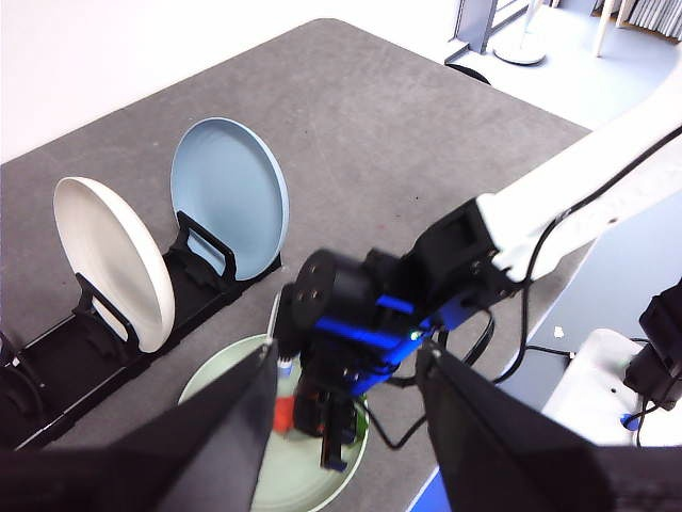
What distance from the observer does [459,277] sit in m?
0.34

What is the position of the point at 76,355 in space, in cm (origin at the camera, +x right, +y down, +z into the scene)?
(-31.1, 11.3, 55.6)

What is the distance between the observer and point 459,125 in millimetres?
897

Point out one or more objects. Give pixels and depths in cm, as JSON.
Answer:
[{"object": "bench", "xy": [394, 139], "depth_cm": 86.1}]

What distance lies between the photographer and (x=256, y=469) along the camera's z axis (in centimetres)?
11.0

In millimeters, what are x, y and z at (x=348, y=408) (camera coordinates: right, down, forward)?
(0, 125, 401)

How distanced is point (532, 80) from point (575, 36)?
614 mm

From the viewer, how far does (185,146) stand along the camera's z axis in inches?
24.05

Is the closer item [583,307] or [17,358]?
[17,358]

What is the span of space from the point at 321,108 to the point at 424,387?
0.85 metres

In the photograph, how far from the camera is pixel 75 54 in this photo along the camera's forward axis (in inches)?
30.12

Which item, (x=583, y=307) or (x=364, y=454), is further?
(x=583, y=307)

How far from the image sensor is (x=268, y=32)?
1.07 m

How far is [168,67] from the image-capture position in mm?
919

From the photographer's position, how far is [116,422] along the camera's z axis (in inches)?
20.31

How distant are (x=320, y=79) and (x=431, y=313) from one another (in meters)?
0.75

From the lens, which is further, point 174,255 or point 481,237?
point 174,255

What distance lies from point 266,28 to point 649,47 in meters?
2.62
